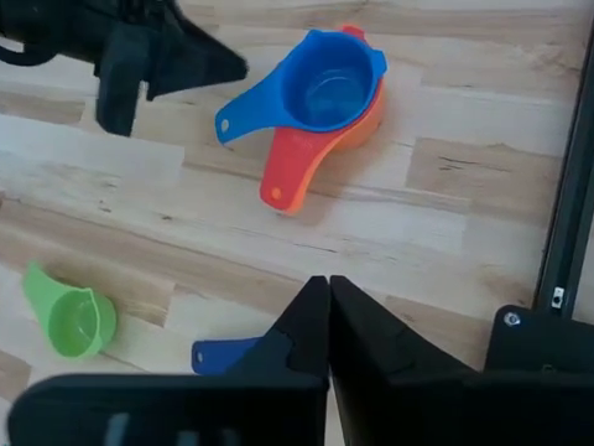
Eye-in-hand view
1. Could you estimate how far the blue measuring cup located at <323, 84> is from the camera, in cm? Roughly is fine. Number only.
33
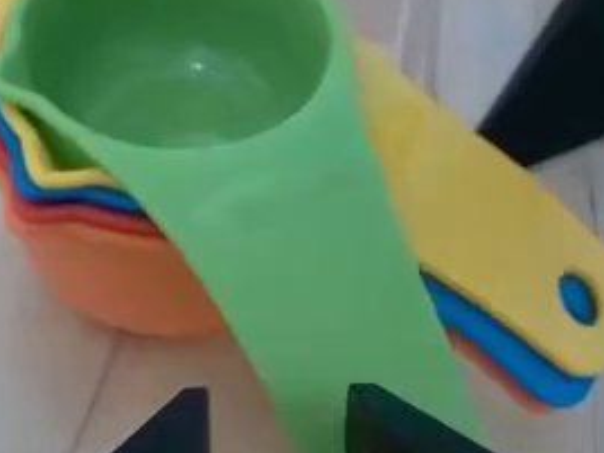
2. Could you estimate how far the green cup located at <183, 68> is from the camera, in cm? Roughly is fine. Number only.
16
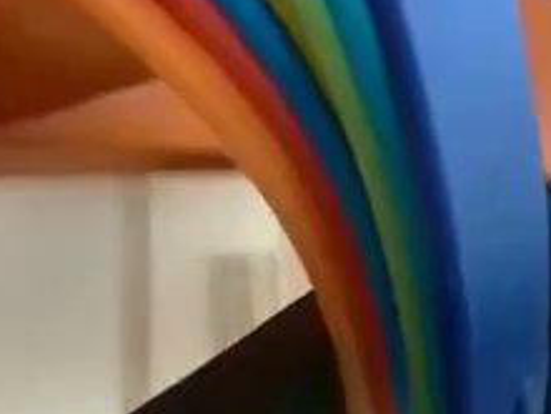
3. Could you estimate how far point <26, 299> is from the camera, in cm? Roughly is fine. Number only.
17
